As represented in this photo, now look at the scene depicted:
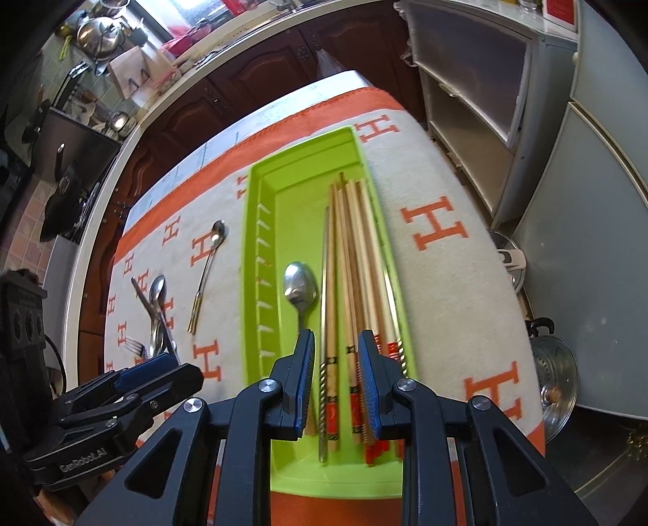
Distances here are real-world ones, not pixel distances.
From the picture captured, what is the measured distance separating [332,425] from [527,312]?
768 mm

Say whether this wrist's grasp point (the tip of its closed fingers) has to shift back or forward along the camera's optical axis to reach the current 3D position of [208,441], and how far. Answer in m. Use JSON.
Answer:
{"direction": "back", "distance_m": 0.070}

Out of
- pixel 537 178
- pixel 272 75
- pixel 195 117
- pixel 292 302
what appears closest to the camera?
pixel 292 302

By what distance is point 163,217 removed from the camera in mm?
375

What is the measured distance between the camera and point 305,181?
258 millimetres

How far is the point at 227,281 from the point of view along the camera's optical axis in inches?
10.08

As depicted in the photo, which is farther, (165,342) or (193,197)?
(193,197)

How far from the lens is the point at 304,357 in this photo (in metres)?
0.096

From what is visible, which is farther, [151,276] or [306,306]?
[151,276]

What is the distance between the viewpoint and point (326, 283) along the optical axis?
0.205 meters

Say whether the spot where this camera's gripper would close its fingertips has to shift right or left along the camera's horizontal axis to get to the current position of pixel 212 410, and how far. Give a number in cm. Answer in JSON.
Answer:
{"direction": "left", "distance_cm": 4.1}

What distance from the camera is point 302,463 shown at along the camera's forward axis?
162 mm

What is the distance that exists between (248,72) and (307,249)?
0.858m

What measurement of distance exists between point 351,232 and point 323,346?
98 millimetres

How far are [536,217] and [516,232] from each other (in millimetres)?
145

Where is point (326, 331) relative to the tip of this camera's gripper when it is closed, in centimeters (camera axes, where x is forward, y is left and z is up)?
(6.3, 0.8, -0.6)

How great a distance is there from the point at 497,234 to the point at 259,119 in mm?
729

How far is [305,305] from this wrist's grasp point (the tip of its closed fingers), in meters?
0.078

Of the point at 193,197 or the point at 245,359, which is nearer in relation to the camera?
the point at 245,359

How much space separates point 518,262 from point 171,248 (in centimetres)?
83.7

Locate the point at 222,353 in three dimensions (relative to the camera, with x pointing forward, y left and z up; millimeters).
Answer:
(229, 117, -78)

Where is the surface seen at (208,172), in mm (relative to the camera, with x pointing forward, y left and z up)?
(358, 217, 180)

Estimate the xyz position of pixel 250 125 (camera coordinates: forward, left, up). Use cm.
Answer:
(37.4, 15.4, 27.8)

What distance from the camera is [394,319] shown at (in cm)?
17.3

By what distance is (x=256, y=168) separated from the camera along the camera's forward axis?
23.7cm

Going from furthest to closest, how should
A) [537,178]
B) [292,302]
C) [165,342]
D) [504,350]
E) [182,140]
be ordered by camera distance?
1. [182,140]
2. [537,178]
3. [165,342]
4. [292,302]
5. [504,350]

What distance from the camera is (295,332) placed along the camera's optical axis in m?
0.206
